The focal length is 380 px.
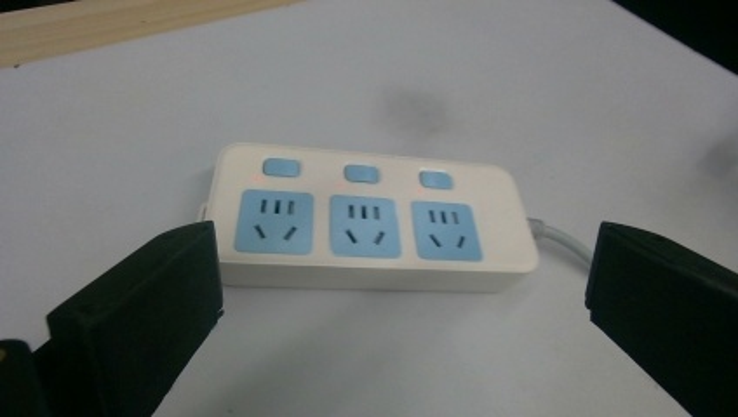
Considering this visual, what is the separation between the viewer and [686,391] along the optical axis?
0.067 metres

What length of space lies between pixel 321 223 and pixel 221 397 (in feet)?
0.280

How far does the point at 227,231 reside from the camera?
170 millimetres

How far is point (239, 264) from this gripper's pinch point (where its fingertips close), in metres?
0.088

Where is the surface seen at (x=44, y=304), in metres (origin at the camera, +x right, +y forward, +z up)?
(-0.142, 0.164, -0.043)

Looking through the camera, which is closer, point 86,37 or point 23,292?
point 23,292

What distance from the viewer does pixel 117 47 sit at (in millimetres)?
261

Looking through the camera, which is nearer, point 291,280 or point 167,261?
point 167,261

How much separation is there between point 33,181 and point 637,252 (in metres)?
0.259

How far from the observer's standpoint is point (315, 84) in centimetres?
27.9

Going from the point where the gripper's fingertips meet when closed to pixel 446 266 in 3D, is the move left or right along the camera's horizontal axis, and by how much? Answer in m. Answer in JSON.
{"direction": "right", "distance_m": 0.027}

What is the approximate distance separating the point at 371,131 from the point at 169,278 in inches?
8.23

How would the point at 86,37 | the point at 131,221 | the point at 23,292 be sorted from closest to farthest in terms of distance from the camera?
1. the point at 23,292
2. the point at 131,221
3. the point at 86,37

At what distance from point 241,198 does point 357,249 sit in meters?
0.061

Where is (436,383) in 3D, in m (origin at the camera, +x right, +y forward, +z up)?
(0.032, 0.177, -0.083)

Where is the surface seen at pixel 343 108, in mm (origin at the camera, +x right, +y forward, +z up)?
(-17, 270, 71)

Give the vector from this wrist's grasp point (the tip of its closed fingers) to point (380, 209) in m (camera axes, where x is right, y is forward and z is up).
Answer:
(-0.004, 0.078, 0.006)

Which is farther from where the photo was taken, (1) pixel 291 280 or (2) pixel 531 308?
(2) pixel 531 308

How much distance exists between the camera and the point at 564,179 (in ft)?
0.896

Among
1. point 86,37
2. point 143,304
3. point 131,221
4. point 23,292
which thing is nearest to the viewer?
point 143,304

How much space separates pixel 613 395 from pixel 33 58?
15.59 inches

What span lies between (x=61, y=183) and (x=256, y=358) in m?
0.141

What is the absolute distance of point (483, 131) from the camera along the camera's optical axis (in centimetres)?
28.5

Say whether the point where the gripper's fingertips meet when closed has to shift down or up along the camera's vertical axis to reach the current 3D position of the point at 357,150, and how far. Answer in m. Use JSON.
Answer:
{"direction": "up", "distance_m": 0.045}

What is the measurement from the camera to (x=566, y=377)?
0.624 ft

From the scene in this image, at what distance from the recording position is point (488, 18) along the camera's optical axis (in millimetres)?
385

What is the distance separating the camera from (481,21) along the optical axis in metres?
0.380
